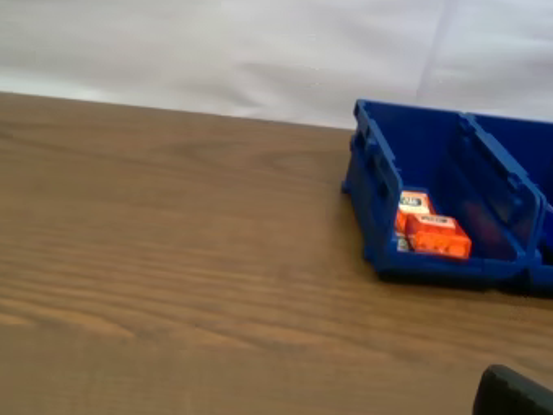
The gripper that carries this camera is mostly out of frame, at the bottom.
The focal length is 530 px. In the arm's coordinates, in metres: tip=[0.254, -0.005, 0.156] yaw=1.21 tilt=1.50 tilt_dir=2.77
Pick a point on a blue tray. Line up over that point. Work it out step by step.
Blue tray: at (441, 259)
Spot straight below the gripper: below the picture
Error right in the picture ≈ 0.162 m
Error up in the picture ≈ 0.237 m
Picture right, in the arm's axes = (cos(yaw), sin(yaw)) = (cos(1.21), sin(1.21)) = (0.353, 0.936)
Picture up, in the arm's axes = (-sin(yaw), cos(yaw)) = (-0.936, 0.353)
Move = error right * picture right + error up * picture up = 0.162 * (0.353, 0.936) + 0.237 * (-0.936, 0.353) = (-0.165, 0.235) m
Goal = tip + move = (0.254, -0.005) + (-0.165, 0.235) = (0.089, 0.230) m
Distance to move = sqrt((-0.165)^2 + 0.235^2) = 0.287 m
Already lined up (within 0.02 m)? 0.287 >= 0.02, so no
